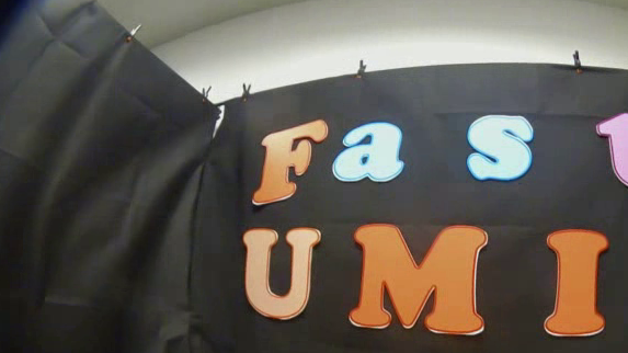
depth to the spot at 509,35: 146.1cm.
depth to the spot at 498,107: 102.9cm.
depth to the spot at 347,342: 88.6cm.
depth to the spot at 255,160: 142.3cm.
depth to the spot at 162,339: 113.9cm.
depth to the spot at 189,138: 154.7cm.
